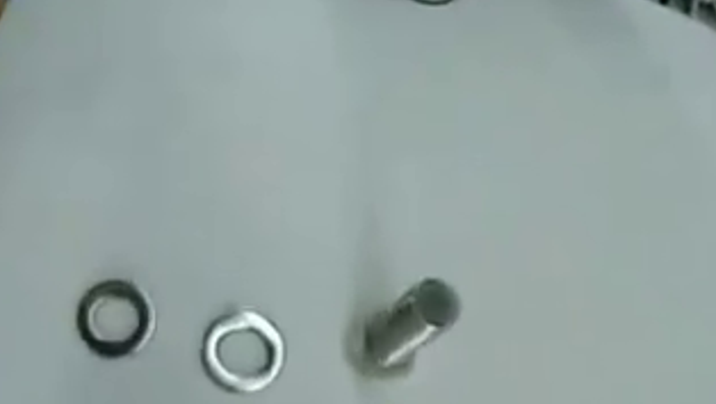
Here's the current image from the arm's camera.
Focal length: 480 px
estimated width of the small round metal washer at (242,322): 3 cm
